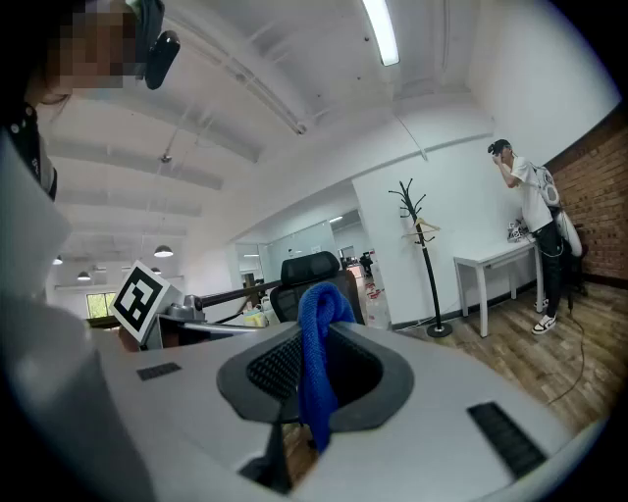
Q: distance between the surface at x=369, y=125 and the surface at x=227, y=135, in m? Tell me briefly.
Around 2.48 m, point to point.
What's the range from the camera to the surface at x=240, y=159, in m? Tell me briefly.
Looks like 2.80 m.
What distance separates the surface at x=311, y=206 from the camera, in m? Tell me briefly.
Depth: 4.32 m.
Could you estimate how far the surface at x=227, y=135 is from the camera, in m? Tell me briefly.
Roughly 2.10 m from the viewpoint.
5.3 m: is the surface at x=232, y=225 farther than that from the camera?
no
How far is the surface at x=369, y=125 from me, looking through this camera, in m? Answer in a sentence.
I'd say 1.79 m.
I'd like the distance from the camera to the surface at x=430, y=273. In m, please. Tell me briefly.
Approximately 1.33 m.
